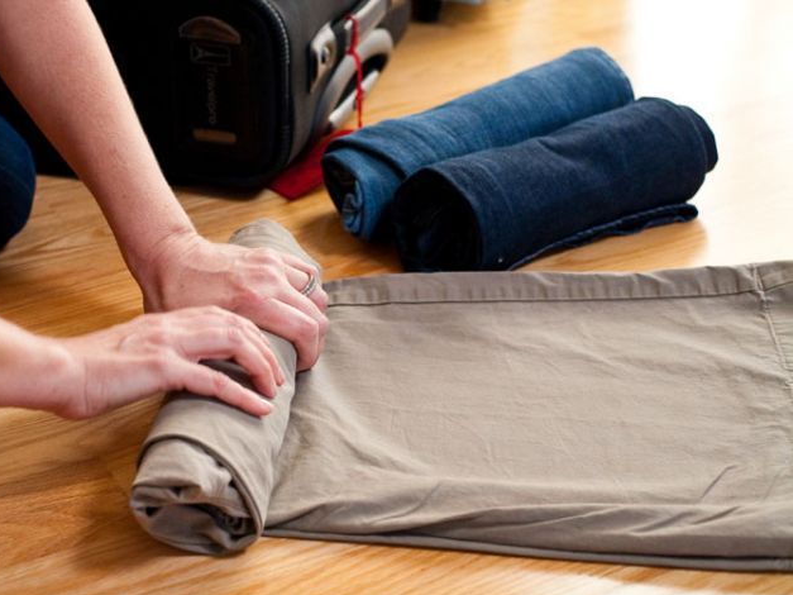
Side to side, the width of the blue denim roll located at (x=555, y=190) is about ten centimetres.
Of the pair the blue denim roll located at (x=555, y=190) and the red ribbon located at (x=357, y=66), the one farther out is the red ribbon.
